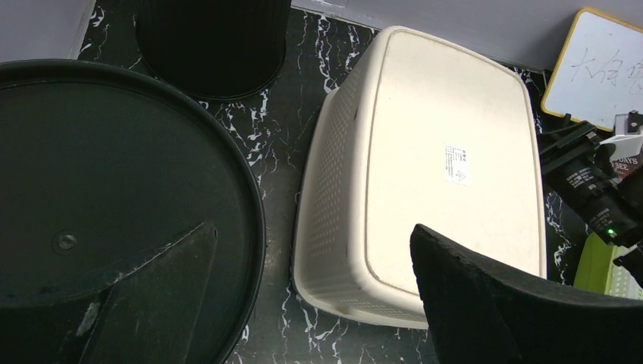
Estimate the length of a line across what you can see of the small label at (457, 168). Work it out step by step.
Physical size ~ 4.1 cm
Opposite edges: (457, 145), (457, 183)
Size in the image = 183 - 145 = 38 px
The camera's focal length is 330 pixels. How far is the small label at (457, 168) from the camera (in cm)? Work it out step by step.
Distance = focal length * physical size / size in the image = 330 * 4.1 / 38 = 35.6 cm
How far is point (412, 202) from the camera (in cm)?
31.2
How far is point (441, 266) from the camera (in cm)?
11.0
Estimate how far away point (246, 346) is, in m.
0.422
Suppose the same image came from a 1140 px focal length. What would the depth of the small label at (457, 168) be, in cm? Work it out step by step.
Distance = focal length * physical size / size in the image = 1140 * 4.1 / 38 = 123.0 cm
